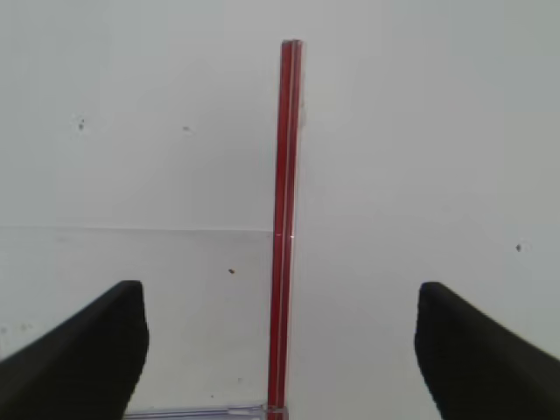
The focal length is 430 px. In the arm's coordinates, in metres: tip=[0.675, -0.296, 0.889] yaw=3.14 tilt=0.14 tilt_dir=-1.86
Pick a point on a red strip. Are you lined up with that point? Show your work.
Red strip: at (285, 218)
Going straight down, the gripper lands at: (271, 205)
Offset right in the picture ≈ 0.008 m
Offset up in the picture ≈ -0.007 m
Picture right, in the arm's axes = (cos(yaw), sin(yaw)) = (cos(3.14), sin(3.14)) = (-1.000, 0.002)
Picture up, in the arm's axes = (-sin(yaw), cos(yaw)) = (-0.002, -1.000)
Move = offset right × picture right + offset up × picture up = 0.008 × (-1.000, 0.002) + (-0.007) × (-0.002, -1.000) = (-0.008, 0.007) m
New position = tip + move = (0.675, -0.296) + (-0.008, 0.007) = (0.667, -0.289) m
Length of the move = √((-0.008)² + 0.007²) = 0.011 m
Lined up (within 0.02 m)? 0.011 < 0.02, so yes
